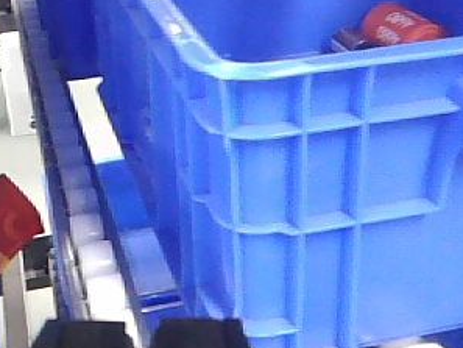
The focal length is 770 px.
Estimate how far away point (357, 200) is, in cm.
33.6
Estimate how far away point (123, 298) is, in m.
0.453
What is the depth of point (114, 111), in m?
0.633
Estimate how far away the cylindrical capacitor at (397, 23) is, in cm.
71.7
